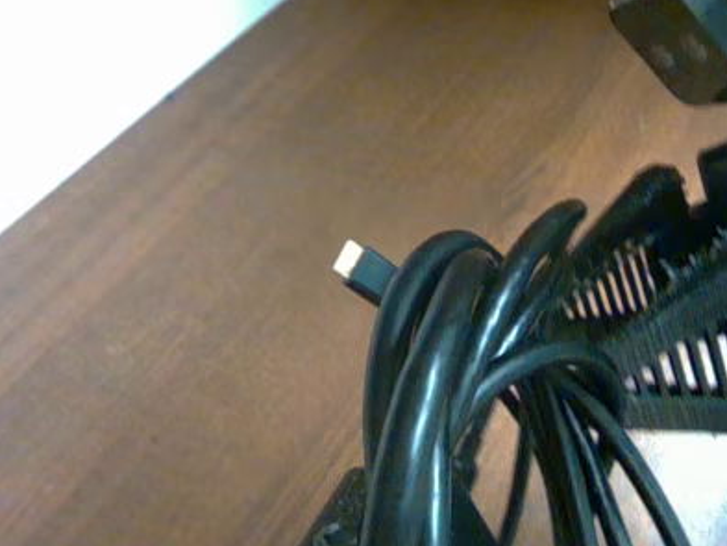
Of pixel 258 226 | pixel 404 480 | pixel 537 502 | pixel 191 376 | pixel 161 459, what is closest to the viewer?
pixel 404 480

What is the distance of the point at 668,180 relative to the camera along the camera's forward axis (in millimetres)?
199

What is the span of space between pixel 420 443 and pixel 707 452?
0.38m

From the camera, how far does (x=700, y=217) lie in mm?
198

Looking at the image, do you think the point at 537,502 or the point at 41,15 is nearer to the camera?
the point at 537,502

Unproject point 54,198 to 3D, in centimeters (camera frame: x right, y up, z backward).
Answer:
(-29.8, 7.1, -61.1)

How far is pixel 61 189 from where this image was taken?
620 mm

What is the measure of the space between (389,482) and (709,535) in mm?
362

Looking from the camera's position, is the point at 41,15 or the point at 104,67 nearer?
the point at 41,15

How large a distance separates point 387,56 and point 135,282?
37.9 cm

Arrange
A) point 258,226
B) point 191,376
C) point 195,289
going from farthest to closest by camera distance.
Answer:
point 258,226 → point 195,289 → point 191,376

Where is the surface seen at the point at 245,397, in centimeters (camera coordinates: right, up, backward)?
(-8.5, -9.1, -44.5)

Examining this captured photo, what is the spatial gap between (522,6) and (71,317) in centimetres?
60.9

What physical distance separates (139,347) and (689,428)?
42.8cm

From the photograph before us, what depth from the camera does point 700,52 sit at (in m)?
0.16

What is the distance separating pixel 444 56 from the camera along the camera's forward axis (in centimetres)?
68.5

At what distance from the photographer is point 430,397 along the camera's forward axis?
7.9 centimetres

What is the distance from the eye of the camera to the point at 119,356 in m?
0.48

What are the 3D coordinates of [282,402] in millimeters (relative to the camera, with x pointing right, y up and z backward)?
(-58, -94, -437)

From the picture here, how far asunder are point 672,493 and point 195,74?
0.65 m

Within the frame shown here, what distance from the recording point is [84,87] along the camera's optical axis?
61.4cm

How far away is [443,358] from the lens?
8.2 centimetres

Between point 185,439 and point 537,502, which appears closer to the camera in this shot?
point 537,502
